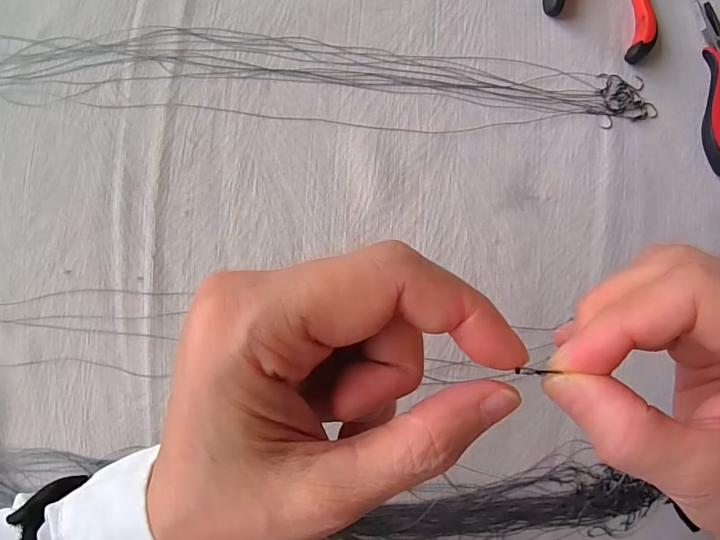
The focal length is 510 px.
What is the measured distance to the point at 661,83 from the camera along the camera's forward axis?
9.76 inches

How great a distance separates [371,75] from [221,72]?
77mm

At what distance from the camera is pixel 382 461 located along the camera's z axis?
0.359ft

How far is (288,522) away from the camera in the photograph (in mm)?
108

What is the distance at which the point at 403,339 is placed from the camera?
12.5cm

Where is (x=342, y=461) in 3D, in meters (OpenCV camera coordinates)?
(-0.005, 0.044, 0.111)

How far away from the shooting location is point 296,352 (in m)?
0.106

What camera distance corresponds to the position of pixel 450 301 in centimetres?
11.1

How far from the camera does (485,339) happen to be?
0.114 meters

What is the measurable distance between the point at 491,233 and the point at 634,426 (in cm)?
15.1

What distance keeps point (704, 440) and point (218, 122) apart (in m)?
0.243

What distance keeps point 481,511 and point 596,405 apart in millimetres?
166

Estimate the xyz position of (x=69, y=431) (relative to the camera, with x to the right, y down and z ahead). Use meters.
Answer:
(-0.167, 0.083, 0.241)

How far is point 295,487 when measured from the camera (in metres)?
0.109

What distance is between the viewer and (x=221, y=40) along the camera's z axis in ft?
0.790

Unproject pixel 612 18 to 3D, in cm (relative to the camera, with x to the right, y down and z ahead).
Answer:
(14.1, -15.5, 24.5)
